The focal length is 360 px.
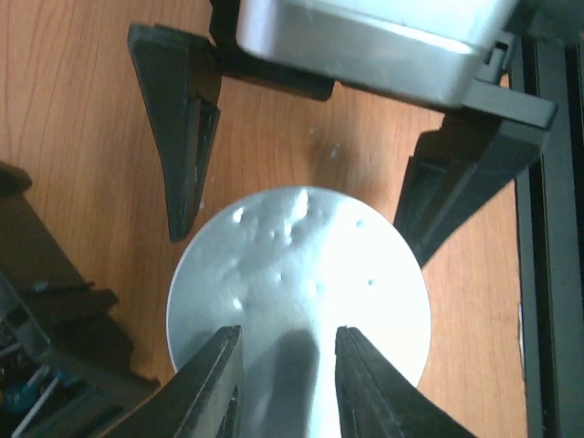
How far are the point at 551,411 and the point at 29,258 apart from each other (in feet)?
0.970

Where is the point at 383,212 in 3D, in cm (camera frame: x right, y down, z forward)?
(5.9, -0.5, 22.1)

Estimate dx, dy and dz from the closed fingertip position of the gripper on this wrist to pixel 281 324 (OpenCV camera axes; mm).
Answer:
(-3, -2, 15)

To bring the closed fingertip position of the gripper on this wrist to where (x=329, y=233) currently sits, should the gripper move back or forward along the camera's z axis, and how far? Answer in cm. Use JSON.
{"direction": "forward", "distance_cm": 2.1}

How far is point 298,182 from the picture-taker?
221 mm

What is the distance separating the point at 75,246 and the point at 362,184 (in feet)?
0.584

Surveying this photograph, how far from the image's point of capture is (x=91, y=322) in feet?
0.567

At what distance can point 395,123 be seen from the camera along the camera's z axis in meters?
0.229

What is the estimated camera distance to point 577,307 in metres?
0.217

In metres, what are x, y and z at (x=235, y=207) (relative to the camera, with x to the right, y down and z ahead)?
(-0.017, -0.004, 0.117)

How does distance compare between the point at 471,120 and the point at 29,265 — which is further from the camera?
the point at 29,265

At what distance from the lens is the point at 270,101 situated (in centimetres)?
22.8

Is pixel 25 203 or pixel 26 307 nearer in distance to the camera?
pixel 26 307

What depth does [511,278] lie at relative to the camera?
217 millimetres

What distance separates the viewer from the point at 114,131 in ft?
0.728

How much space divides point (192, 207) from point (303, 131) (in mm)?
106

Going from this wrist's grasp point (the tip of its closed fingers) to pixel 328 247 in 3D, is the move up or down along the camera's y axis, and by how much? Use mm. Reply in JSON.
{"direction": "up", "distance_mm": 26}

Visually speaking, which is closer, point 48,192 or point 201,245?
point 201,245

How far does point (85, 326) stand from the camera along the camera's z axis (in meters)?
0.164

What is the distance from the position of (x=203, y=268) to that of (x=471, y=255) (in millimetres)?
175

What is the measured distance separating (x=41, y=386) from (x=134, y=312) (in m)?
0.058

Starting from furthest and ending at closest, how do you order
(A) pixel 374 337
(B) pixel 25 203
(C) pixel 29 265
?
(B) pixel 25 203 → (C) pixel 29 265 → (A) pixel 374 337

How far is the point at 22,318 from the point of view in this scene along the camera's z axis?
13.0 centimetres

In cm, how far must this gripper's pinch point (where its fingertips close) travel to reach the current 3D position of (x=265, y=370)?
1.8

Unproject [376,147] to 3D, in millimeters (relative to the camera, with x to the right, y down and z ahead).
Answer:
(56, -47, 226)

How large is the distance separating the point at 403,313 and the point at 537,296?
0.159 metres

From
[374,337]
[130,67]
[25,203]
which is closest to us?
[374,337]
